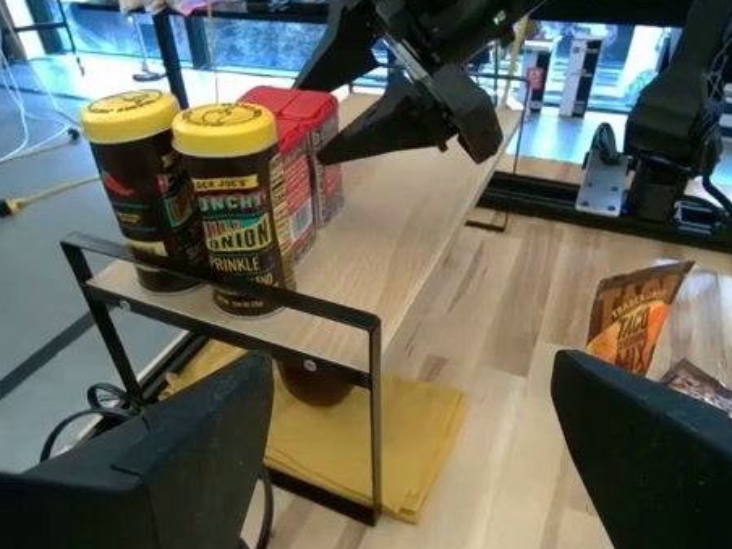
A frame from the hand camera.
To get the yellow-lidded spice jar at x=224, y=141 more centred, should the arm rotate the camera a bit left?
yes
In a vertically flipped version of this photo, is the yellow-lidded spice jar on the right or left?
left
